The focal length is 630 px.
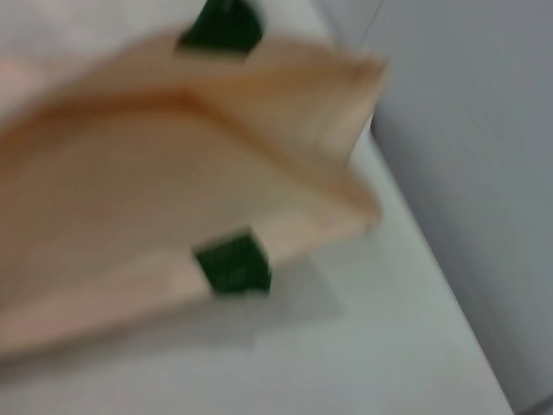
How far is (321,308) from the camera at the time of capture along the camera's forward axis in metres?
0.428

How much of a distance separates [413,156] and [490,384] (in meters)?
0.228

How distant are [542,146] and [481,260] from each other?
0.105 metres

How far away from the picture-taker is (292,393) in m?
0.376

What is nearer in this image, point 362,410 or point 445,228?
point 362,410

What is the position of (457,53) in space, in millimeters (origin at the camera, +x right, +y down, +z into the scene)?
(149, -128, 528)

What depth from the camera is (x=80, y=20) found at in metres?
0.556

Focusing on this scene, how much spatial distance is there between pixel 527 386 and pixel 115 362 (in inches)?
11.71

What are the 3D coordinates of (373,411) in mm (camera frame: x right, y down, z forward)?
(59, 125, 386)

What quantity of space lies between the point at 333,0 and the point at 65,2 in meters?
0.289

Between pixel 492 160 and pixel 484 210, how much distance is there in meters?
0.040

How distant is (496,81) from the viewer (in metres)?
0.486

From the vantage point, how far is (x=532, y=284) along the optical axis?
45.4cm

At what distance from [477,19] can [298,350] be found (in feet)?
0.985

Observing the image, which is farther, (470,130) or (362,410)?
(470,130)

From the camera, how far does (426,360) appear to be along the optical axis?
0.426 metres

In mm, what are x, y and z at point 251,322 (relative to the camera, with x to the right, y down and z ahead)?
(-16, 74, 401)

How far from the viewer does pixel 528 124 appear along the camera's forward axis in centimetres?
45.7

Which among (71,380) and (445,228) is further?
(445,228)

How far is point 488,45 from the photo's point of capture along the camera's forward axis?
1.621 feet

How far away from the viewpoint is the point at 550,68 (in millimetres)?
438
